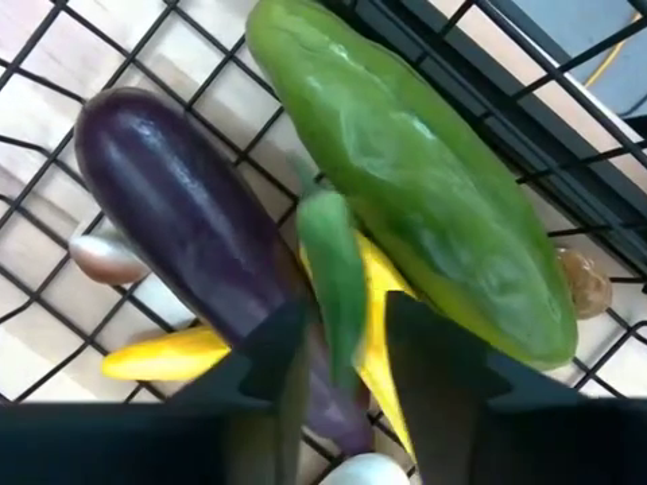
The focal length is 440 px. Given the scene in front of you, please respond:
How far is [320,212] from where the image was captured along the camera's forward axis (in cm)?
13.7

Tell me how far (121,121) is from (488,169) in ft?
0.389

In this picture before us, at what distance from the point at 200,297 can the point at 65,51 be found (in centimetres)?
11.4

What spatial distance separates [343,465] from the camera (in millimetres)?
169

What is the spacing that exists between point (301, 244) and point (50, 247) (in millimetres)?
110

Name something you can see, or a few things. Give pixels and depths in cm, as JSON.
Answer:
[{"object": "purple eggplant", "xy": [185, 217], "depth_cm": 14.2}, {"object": "slim green pod", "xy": [332, 288], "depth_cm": 14.1}]

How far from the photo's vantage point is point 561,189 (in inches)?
6.58

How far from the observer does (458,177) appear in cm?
13.7

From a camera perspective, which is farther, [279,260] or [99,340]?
[99,340]

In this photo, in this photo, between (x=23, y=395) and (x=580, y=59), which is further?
(x=23, y=395)

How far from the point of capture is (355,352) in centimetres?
14.7

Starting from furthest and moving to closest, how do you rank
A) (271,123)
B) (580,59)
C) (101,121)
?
(271,123) > (101,121) > (580,59)

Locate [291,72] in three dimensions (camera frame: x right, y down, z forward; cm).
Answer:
(-1.0, -5.6, 14.4)

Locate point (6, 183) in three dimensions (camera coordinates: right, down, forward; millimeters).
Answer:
(-129, -24, 174)

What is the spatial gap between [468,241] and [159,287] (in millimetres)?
122

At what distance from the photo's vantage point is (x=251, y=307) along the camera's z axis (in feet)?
0.486

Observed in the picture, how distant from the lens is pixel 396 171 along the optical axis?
138 mm

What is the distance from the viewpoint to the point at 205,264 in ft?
0.473
